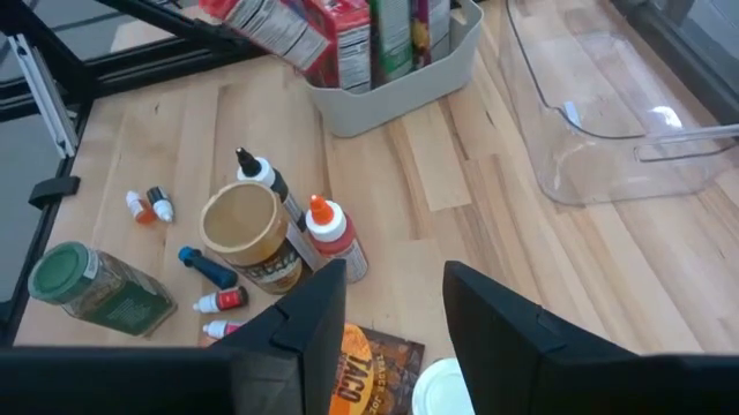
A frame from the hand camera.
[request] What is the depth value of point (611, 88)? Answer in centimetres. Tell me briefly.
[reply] Roughly 40.6 cm.
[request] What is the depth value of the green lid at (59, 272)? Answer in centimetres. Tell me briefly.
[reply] Roughly 26.7 cm.
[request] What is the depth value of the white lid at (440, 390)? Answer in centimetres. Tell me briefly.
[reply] Roughly 19.0 cm.
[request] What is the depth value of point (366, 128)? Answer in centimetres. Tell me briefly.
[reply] Roughly 42.6 cm.
